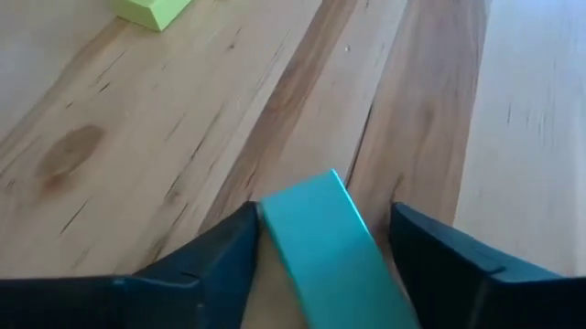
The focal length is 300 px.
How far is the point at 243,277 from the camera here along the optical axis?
86 millimetres

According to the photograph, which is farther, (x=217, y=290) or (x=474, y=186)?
(x=474, y=186)

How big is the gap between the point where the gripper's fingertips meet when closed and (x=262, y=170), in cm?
3.0

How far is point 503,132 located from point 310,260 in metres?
0.10

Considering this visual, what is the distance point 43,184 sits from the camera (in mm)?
110

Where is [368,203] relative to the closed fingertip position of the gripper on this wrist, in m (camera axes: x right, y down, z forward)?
(0.015, -0.005, 0.000)

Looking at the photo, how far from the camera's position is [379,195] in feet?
0.36

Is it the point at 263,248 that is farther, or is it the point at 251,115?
the point at 251,115

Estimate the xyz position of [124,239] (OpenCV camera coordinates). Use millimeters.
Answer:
(-60, 26, 102)

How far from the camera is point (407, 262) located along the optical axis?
0.295 feet

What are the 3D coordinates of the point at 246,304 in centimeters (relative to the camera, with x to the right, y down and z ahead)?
(-1.6, 4.5, 9.5)

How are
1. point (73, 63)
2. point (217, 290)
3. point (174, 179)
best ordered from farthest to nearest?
1. point (73, 63)
2. point (174, 179)
3. point (217, 290)

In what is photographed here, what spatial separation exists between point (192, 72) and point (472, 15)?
0.14m

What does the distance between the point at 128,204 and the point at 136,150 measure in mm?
22

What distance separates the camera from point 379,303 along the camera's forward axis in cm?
8.7

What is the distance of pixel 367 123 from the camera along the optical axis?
0.405 feet

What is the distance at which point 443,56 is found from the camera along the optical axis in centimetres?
14.0

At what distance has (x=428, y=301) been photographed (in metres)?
0.08

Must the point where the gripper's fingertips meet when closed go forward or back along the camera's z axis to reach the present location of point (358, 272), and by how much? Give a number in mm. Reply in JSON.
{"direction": "back", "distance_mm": 19}

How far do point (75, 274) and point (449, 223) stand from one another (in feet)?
0.42

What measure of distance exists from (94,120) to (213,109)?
0.05 metres

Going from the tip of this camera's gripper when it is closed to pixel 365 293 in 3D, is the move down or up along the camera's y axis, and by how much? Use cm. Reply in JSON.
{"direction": "down", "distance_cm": 1.9}

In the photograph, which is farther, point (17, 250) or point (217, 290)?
point (17, 250)

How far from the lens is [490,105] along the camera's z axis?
12.9 cm

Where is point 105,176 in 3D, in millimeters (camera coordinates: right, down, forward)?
(-73, 4, 112)

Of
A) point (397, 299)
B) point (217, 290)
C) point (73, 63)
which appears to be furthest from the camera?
point (73, 63)

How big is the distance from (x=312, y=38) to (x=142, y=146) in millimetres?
90
